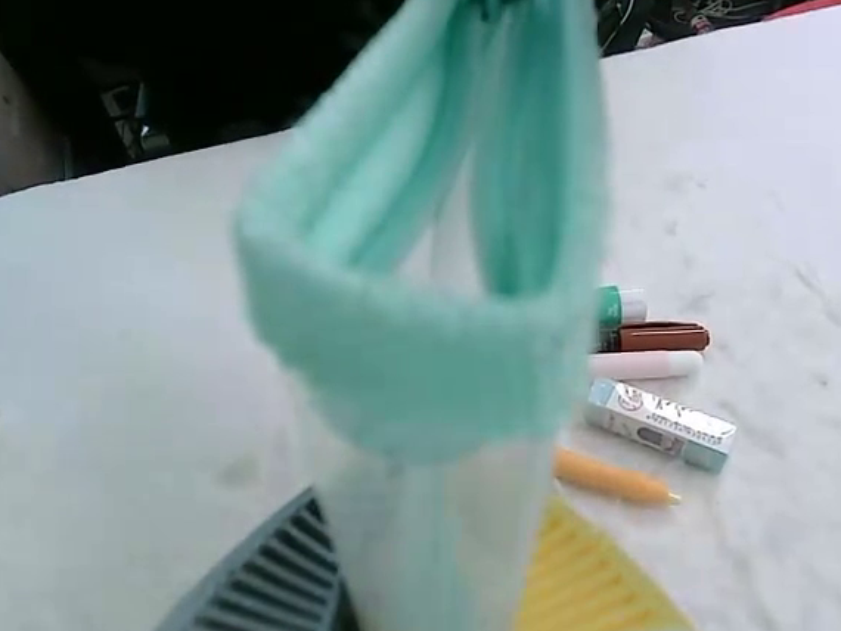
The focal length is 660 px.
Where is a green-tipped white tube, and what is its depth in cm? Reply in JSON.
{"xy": [623, 304], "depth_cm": 32.6}
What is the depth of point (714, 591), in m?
0.240
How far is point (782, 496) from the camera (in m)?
0.264
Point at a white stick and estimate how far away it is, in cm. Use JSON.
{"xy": [645, 364], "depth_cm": 31.1}
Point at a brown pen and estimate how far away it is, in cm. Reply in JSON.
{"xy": [657, 338], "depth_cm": 31.6}
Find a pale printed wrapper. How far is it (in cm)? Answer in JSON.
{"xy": [660, 423], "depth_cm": 27.3}
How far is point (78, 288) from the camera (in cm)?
37.8
